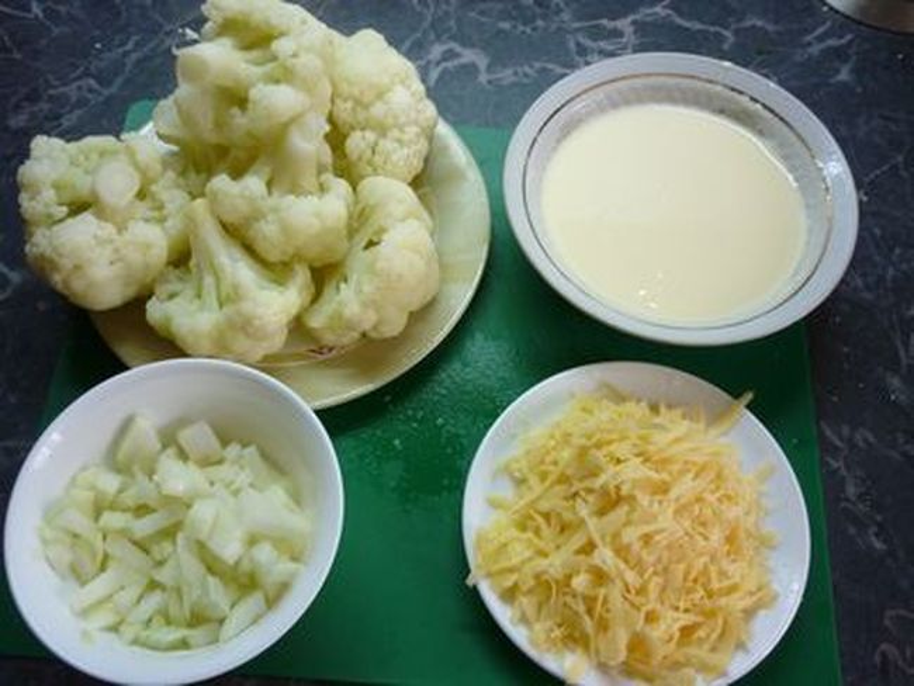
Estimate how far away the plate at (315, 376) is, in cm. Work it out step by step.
Opposite edges: (125, 365), (480, 167)
Actual size ≈ 24.0 cm
Apparent size = √((480 - 125)² + (365 - 167)²) = 406 px
Focal length ≈ 870 px
Depth = focal length × actual size / apparent size = 870 × 24.0 / 406 = 51.4 cm
